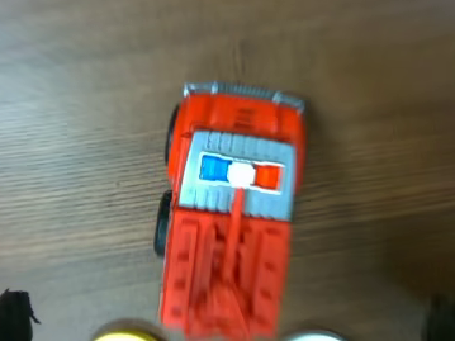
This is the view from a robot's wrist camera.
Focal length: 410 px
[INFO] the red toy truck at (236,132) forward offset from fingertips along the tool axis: 7.0 centimeters.
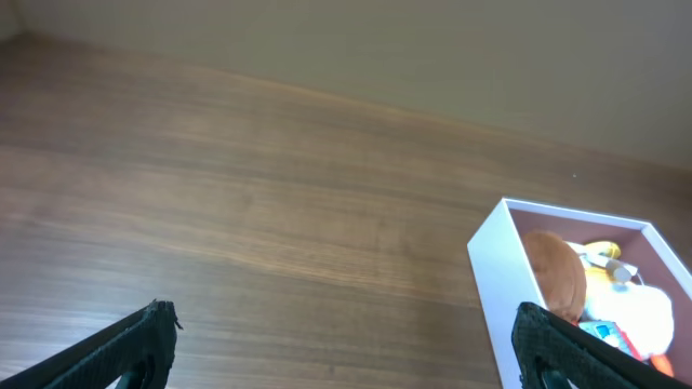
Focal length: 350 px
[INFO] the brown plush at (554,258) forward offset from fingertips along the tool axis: 22.2 centimeters.
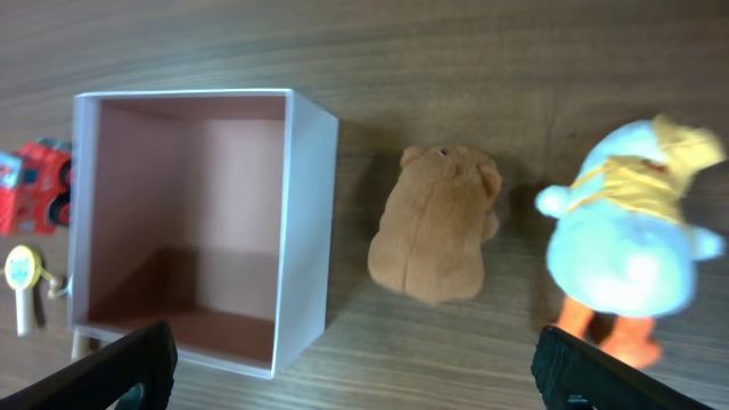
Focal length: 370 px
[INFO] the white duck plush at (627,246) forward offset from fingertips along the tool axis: 10.0 centimeters.
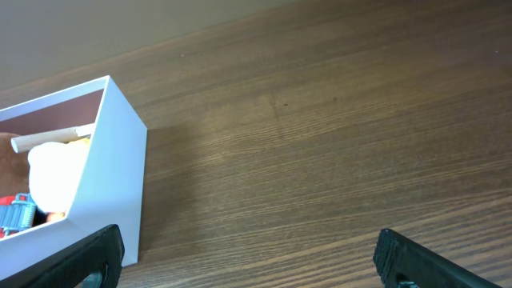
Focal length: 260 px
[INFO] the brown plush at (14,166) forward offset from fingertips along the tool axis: 15.8 centimeters.
